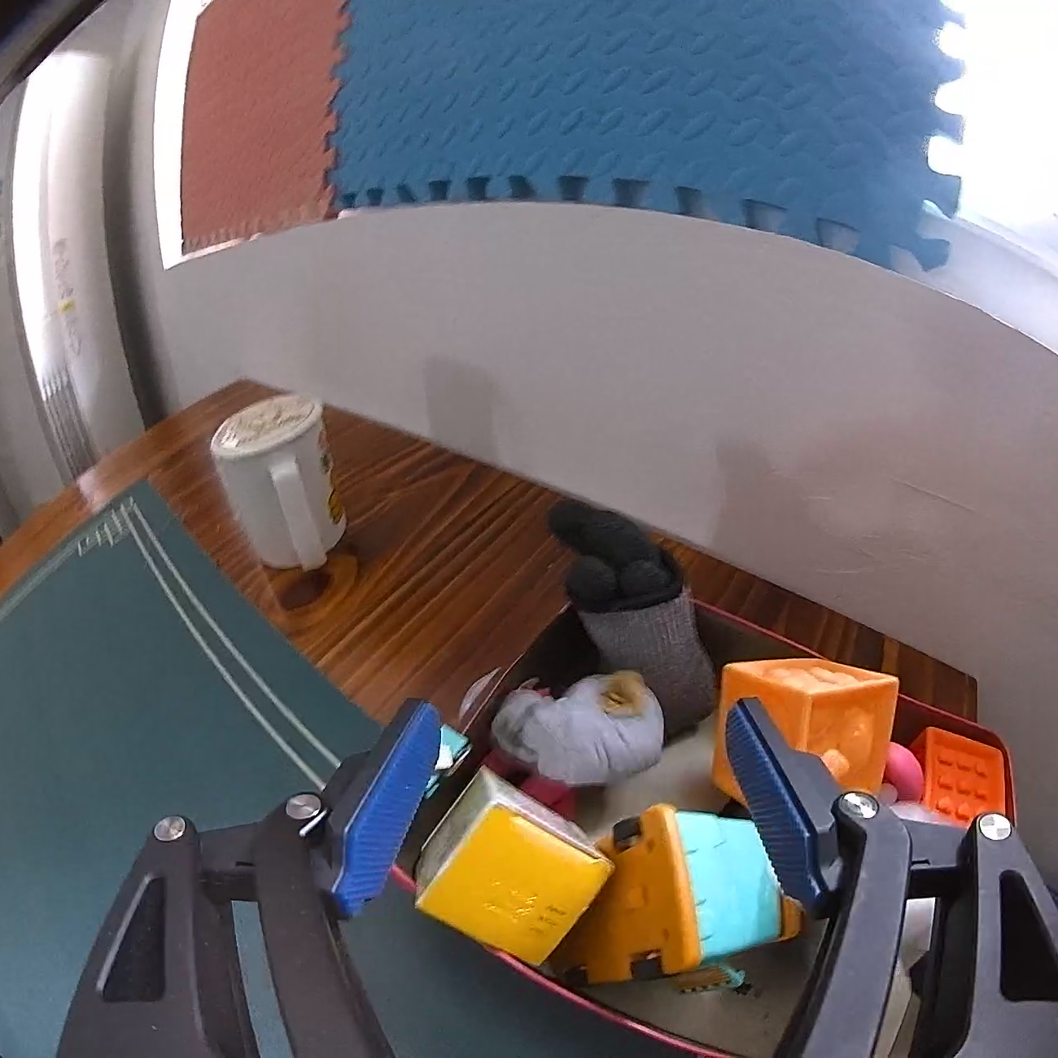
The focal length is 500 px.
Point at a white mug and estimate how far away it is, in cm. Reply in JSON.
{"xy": [282, 481], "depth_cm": 26.7}
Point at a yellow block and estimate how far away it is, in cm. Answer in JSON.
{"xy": [510, 872], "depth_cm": 12.7}
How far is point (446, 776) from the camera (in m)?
0.170
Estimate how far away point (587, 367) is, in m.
0.329
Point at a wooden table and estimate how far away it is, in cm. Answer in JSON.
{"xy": [429, 554], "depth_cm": 34.4}
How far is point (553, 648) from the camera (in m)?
0.230
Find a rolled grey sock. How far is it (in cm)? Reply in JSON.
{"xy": [583, 729], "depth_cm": 18.2}
